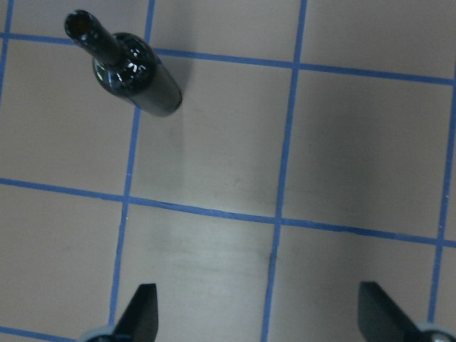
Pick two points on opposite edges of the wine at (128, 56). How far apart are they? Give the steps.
Real size ≈ 6.8 cm
Opposite edges: (97, 79), (146, 44)
Size in pixels = √((146 − 97)² + (79 − 44)²) = 60 px
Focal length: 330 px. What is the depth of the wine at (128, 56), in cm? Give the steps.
Depth = focal length × real size ÷ size in pixels = 330 × 6.8 ÷ 60 = 37.4 cm
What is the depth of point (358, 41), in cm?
50.4
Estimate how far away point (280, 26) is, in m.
0.512
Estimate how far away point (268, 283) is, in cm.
50.7
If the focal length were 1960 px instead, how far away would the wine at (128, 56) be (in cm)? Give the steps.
Depth = focal length × real size ÷ size in pixels = 1960 × 6.8 ÷ 60 = 222.1 cm
